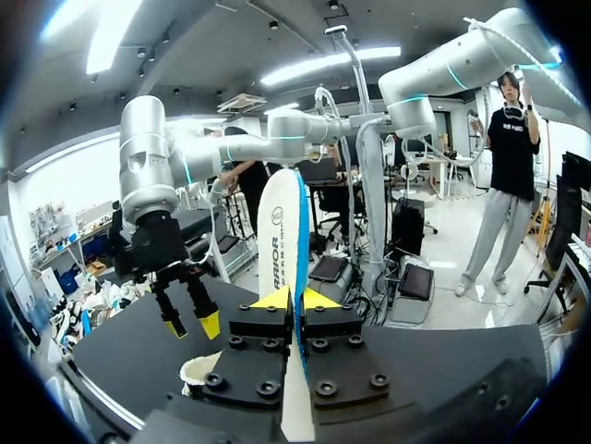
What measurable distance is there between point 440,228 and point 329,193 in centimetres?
159.1

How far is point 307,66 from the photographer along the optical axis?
8.692ft

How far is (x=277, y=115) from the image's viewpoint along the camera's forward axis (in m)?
0.548

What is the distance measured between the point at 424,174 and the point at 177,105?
6.393 metres

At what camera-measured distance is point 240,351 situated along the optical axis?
0.061m

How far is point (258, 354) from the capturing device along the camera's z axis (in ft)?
0.199

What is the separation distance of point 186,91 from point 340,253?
505.5cm

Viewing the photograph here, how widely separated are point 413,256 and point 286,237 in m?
1.356

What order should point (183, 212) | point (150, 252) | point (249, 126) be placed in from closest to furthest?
point (150, 252) < point (183, 212) < point (249, 126)

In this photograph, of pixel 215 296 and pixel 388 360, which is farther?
pixel 215 296

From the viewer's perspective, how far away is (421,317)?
856 millimetres

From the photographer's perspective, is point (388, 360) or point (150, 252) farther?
point (388, 360)

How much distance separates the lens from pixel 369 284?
1168 millimetres

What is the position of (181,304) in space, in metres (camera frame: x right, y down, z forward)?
(-0.352, 0.265, 0.473)

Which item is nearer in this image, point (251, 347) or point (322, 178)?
point (251, 347)

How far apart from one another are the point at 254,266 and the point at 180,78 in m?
4.128

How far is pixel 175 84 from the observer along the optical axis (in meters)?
2.996

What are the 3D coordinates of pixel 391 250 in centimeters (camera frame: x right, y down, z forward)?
(68.3, 23.7, 128.1)

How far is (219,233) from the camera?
1953 mm

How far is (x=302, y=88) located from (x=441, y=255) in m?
4.911

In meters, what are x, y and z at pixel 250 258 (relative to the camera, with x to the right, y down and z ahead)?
(-0.523, 0.460, 2.113)

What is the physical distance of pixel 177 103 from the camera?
3.518 m

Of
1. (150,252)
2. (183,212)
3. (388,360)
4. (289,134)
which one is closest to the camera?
(150,252)
